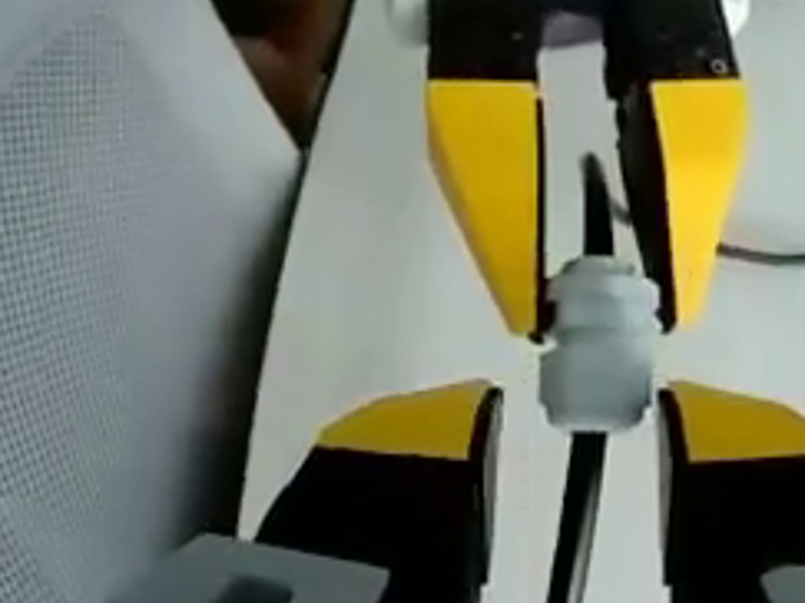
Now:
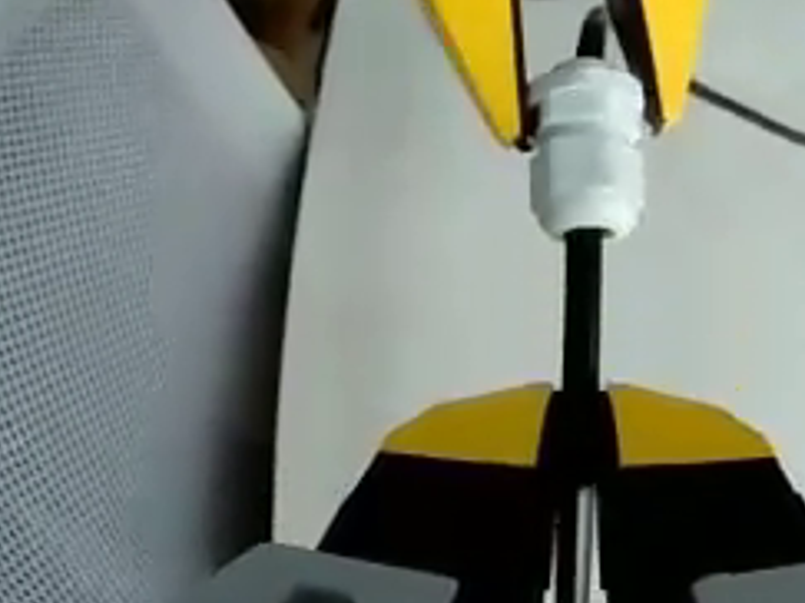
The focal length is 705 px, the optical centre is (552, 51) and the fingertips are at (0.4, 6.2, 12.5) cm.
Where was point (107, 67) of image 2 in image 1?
[106, 99]
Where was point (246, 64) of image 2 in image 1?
[245, 101]
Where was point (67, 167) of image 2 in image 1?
[62, 196]
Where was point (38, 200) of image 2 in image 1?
[31, 227]
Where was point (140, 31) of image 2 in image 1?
[141, 65]
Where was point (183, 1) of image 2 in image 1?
[186, 39]
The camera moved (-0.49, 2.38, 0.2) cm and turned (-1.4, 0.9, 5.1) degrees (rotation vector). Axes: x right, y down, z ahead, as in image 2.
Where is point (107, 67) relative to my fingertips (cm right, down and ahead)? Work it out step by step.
Same point in image 1: (106, 99)
Lens distortion: too large to triangulate
Depth by eye ≈ 24.0 cm
Right of the camera ≈ -17.7 cm
Down from the camera ≈ 0.7 cm
Offset = (right, down, depth) − fingertips = (-17.7, 0.7, 24.0) − (0.4, 6.2, 12.5) = (-18.1, -5.5, 11.5) cm
Between the fingers? no
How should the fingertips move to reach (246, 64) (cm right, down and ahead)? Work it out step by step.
Same point in image 1: (245, 101)
Lens distortion: too large to triangulate
Depth by eye ≈ 32.5 cm
Right of the camera ≈ -15.1 cm
Down from the camera ≈ 0.7 cm
Offset = (right, down, depth) − fingertips = (-15.1, 0.7, 32.5) − (0.4, 6.2, 12.5) = (-15.5, -5.5, 20.0) cm
Between the fingers? no
